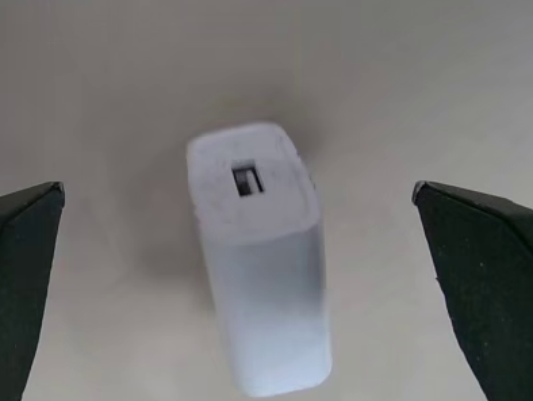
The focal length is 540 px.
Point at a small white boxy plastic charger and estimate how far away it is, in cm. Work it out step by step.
Pixel: (249, 182)
Endpoints: (240, 127), (296, 390)
Apparent span = √((296 − 240)² + (390 − 127)²) = 269 px
True span ≈ 5.6 cm
Distance from the camera = focal length × true span / apparent span = 540 × 5.6 / 269 = 11.2 cm
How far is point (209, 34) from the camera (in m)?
0.11
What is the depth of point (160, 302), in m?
0.14
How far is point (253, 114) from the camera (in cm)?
11.6
